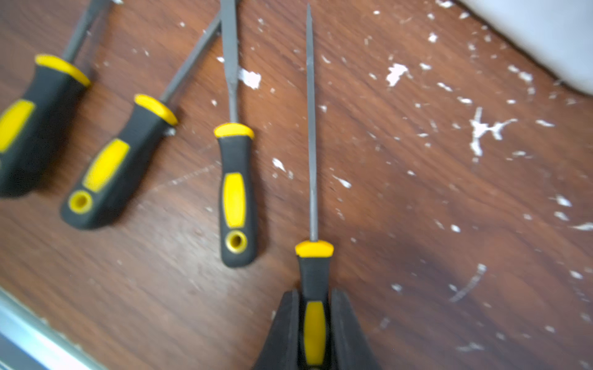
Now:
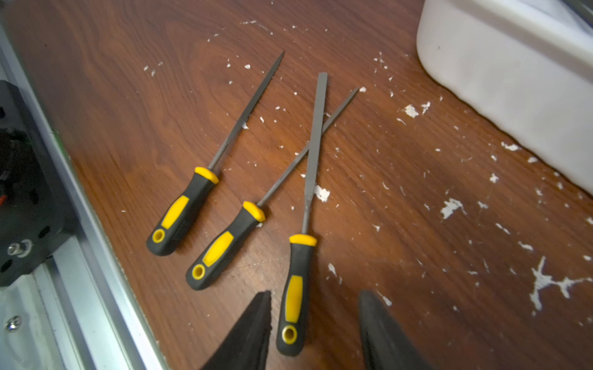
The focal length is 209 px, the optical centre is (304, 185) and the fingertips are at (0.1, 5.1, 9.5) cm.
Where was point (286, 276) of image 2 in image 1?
[220, 179]
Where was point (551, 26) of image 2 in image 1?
out of view
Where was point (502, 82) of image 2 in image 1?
out of view
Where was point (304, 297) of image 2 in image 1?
[248, 198]
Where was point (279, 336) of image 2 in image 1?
[223, 247]
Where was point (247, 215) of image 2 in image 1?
[146, 113]
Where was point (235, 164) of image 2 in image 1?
[113, 56]
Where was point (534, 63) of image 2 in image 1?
out of view
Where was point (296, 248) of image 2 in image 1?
[226, 141]
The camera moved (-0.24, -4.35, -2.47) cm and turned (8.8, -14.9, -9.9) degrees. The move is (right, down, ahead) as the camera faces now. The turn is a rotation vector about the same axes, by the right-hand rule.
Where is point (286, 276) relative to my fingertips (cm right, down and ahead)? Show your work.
Same point in image 1: (220, 179)
Lens distortion: small, but non-square pixels can throw off triangulation
Depth ≈ 13.7 cm
Right of the camera ≈ -1.2 cm
Down from the camera ≈ 5.6 cm
From the fingertips = (right, down, depth) − fingertips = (-1.2, 5.6, 13.7) − (0.1, 5.1, 9.5) = (-1.3, 0.5, 4.2) cm
Between the fingers? no
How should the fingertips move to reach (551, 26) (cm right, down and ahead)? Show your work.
Same point in image 1: out of view, so can't triangulate
Depth ≈ 8.4 cm
Right of the camera ≈ 10.0 cm
Down from the camera ≈ -6.1 cm
From the fingertips = (right, down, depth) − fingertips = (10.0, -6.1, 8.4) − (0.1, 5.1, 9.5) = (9.9, -11.2, -1.1) cm
Between the fingers? no
